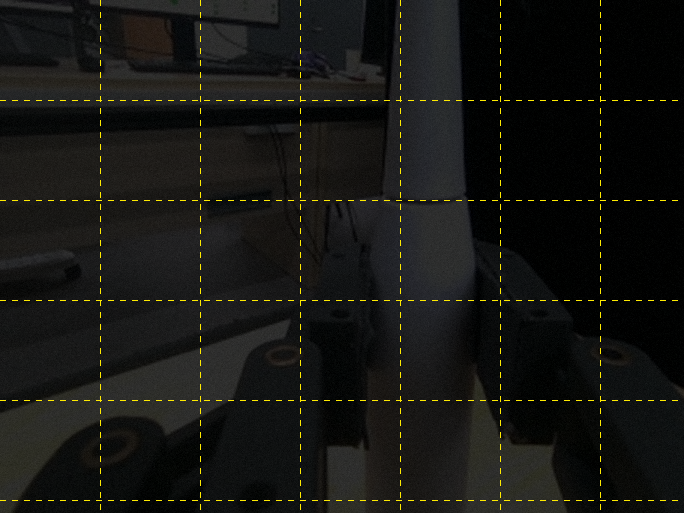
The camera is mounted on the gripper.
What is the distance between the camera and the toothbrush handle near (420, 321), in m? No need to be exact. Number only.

0.09

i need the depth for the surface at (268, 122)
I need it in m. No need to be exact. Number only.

1.06

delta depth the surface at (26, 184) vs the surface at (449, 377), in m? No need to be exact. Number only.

1.02

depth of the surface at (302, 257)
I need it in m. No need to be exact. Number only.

1.68

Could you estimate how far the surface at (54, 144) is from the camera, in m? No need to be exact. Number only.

1.12

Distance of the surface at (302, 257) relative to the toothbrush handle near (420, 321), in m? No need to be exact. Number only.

1.60

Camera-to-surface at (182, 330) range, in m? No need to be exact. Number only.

1.44

